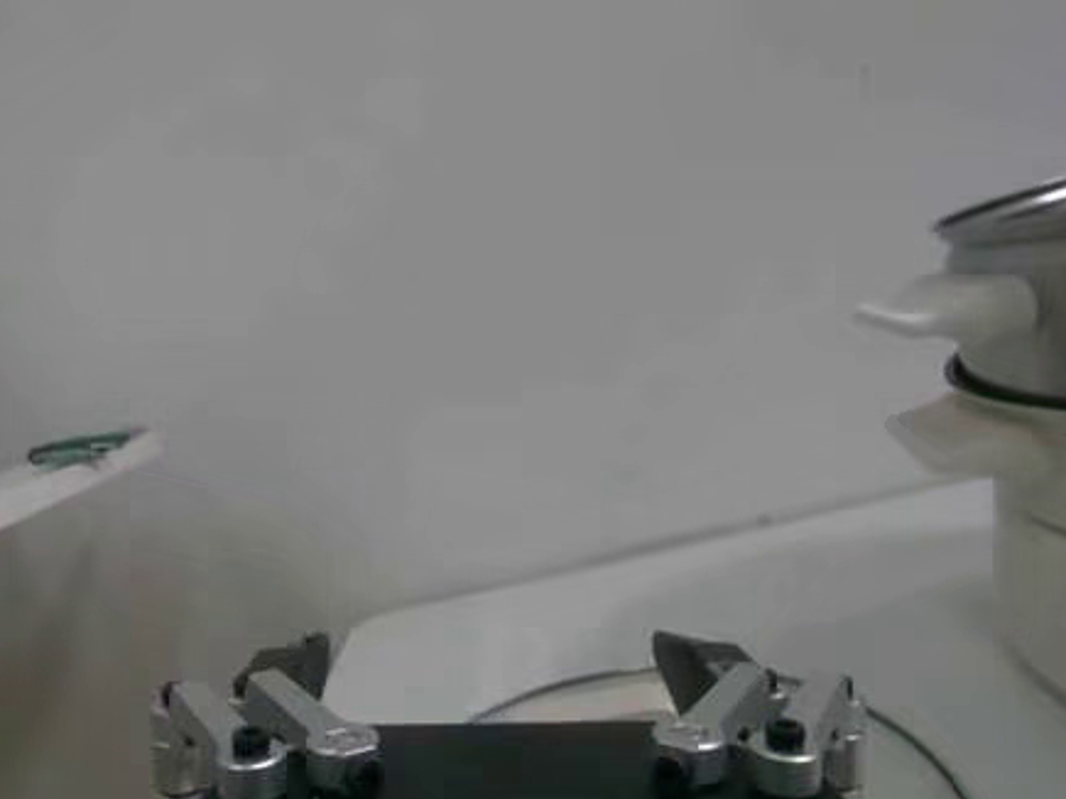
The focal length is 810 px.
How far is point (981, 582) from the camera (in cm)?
48.3
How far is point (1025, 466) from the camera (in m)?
0.33
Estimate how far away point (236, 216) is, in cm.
66.3
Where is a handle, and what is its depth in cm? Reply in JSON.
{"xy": [964, 307], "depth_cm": 31.9}
